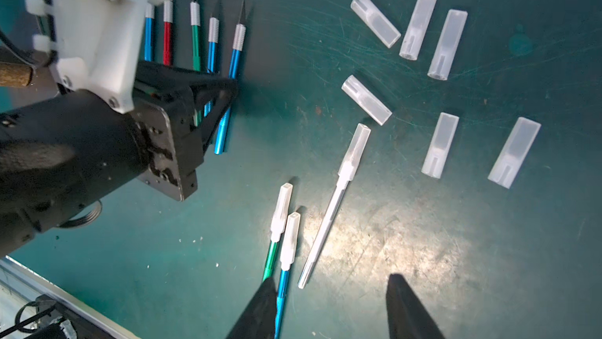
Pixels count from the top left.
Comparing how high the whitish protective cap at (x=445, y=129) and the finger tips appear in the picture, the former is higher.
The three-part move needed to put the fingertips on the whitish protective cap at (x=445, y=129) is 78 millimeters right, 18 millimeters up and 101 millimeters forward.
